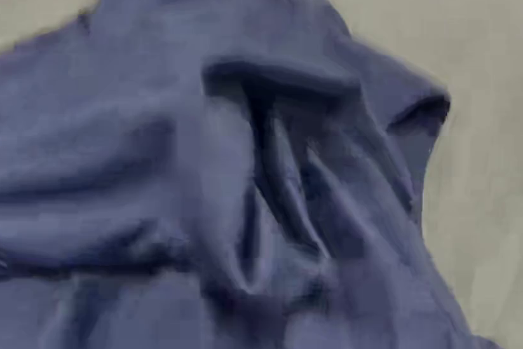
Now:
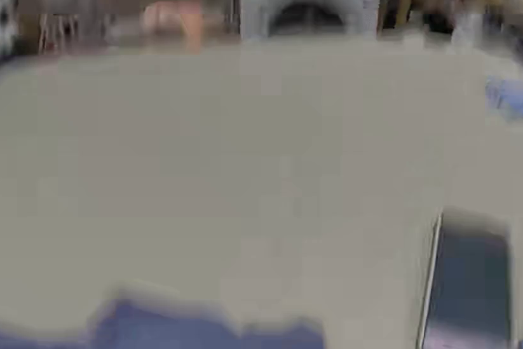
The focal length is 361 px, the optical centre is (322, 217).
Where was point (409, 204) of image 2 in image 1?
[521, 135]
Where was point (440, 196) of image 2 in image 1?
out of view
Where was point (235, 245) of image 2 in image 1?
hidden
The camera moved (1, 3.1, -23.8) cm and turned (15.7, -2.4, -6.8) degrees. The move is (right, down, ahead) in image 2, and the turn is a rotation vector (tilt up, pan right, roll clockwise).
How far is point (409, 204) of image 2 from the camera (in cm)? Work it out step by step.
In image 1: (521, 135)
Lens distortion: too large to triangulate
Depth ≈ 39.8 cm
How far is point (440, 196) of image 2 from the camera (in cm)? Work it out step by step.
In image 1: out of view, so can't triangulate
Depth ≈ 41.4 cm
